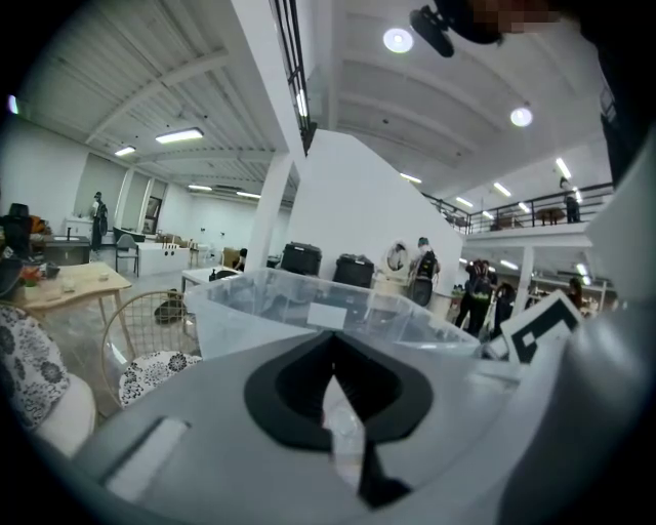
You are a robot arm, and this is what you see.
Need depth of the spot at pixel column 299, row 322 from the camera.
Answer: Maybe 611 millimeters.
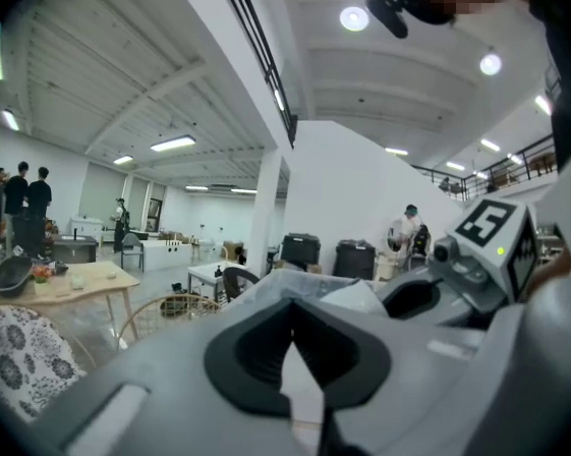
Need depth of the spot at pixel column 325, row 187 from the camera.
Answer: Maybe 2936 millimeters.
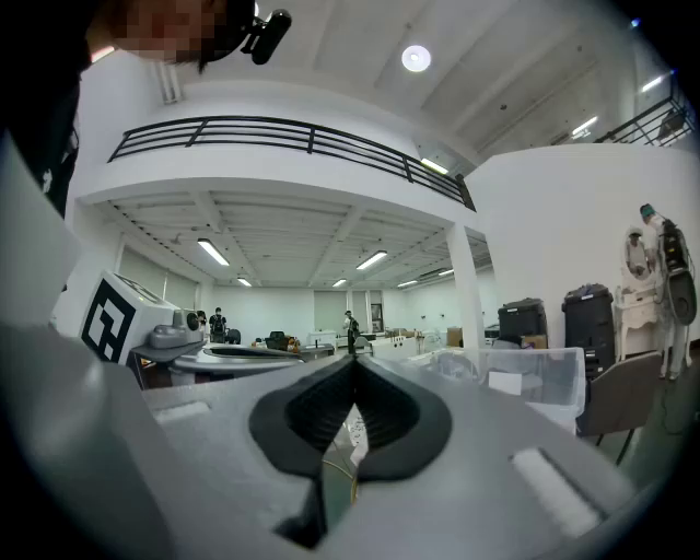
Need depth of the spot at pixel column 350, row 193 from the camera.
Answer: Maybe 1614 millimeters.
